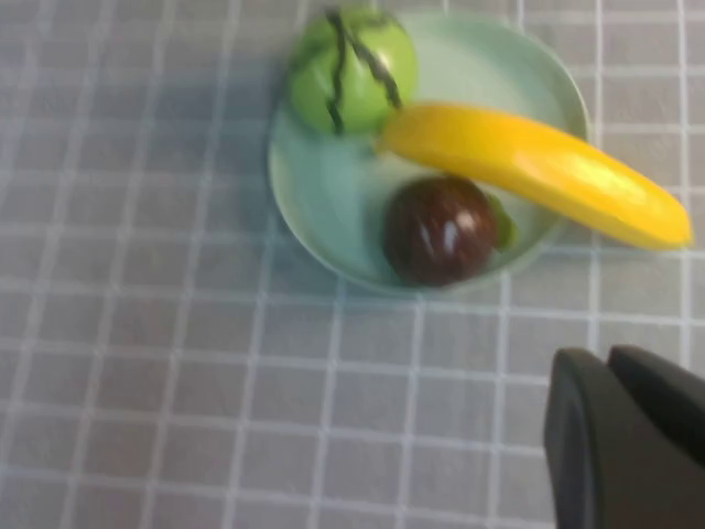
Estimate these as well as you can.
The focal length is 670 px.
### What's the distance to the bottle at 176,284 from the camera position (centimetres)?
No bottle in view, so I can't say.

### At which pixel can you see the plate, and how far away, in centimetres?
321,200, 41.6 cm

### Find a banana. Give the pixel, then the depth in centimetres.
534,170, 33.2 cm

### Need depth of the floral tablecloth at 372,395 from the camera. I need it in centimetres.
I can't answer that: there isn't a floral tablecloth in the photo.

